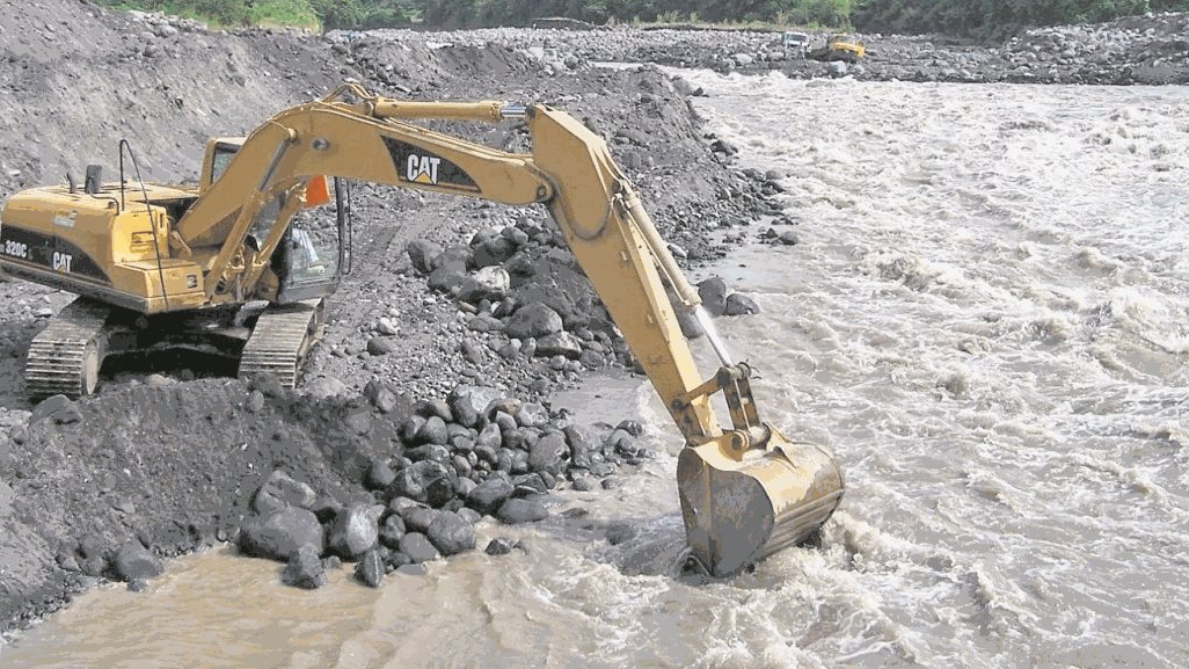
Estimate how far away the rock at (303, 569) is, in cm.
767.2
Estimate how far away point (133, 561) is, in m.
7.750
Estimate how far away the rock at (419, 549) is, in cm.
803.1
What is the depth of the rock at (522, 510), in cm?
861.7
